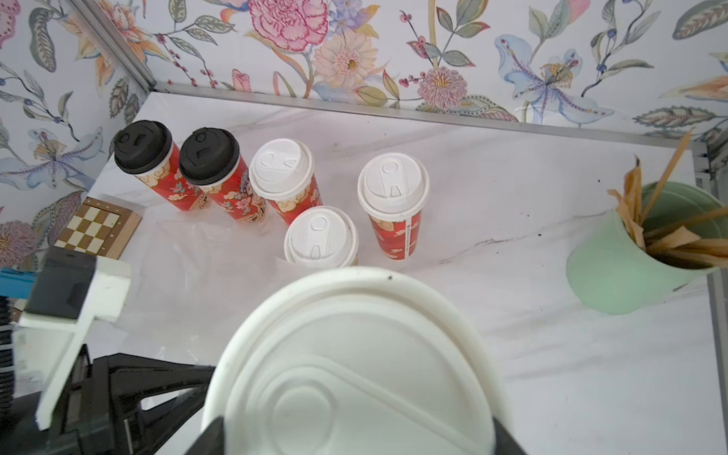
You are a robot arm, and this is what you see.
- More than 0.34 m between the camera and the spot at (263, 248)? (yes/no)
- yes
- Could you tell me how far apart the spot at (212, 436) and the spot at (200, 33) really are? Use m.
- 0.829 m
- What's the depth to the spot at (110, 403)? Use m.
- 0.202 m
- If I'm looking through this camera, how far away is the spot at (296, 183)? Use m.
- 0.451 m
- Looking at this photo, is the spot at (200, 33) farther from the camera than the spot at (212, 436)? (yes/no)
- yes
- am i right that the spot at (292, 419) is further from camera than the spot at (426, 75)
(yes/no)
- no
- Estimate the true distance between the spot at (296, 183) and the spot at (426, 75). Use m.
- 0.363 m
